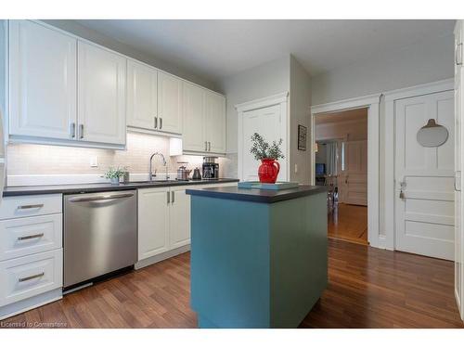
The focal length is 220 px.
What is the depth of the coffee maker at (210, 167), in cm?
372.5
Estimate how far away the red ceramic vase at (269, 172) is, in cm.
166.0
